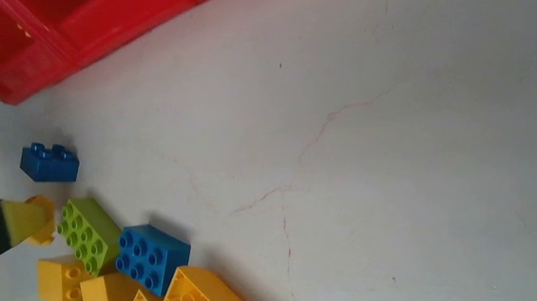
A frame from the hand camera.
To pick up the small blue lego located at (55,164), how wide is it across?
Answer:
3 cm.
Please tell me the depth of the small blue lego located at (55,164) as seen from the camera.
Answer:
30 cm.
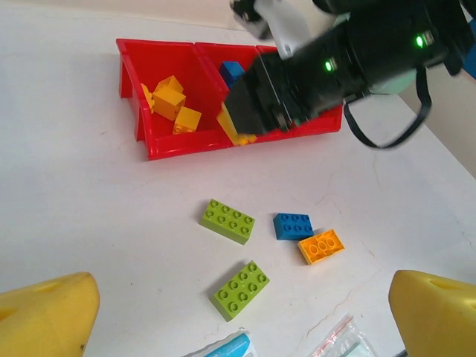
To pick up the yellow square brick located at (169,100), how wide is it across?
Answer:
4 cm.
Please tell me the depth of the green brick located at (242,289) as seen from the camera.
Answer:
32 cm.
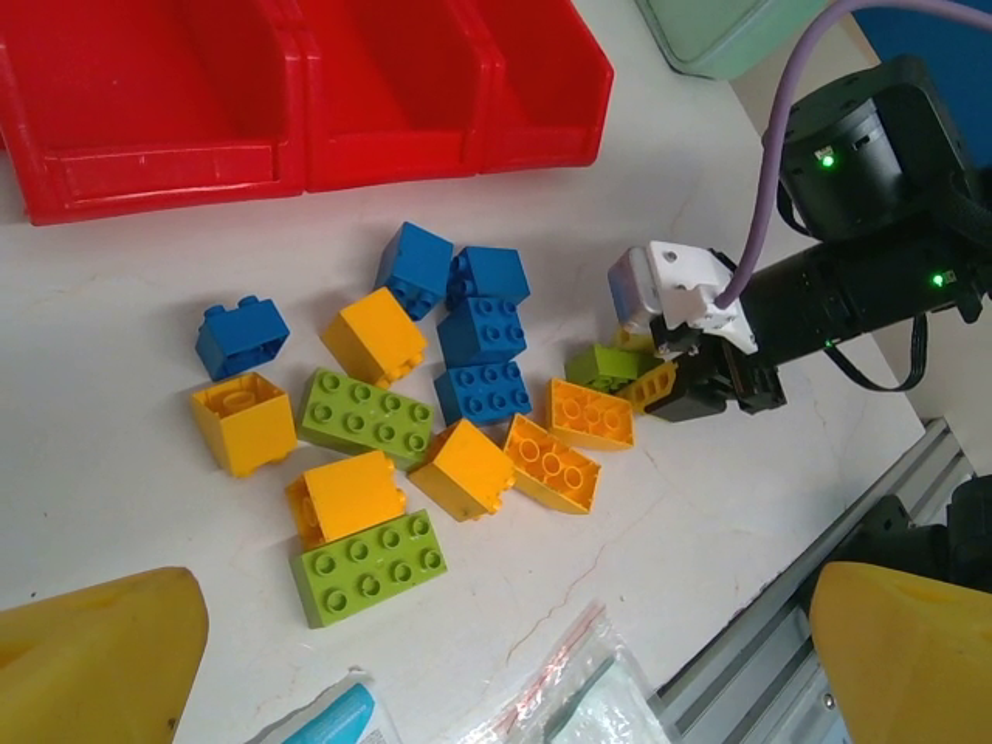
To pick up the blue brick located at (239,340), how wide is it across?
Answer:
4 cm.
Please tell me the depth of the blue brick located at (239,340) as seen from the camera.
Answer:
26 cm.
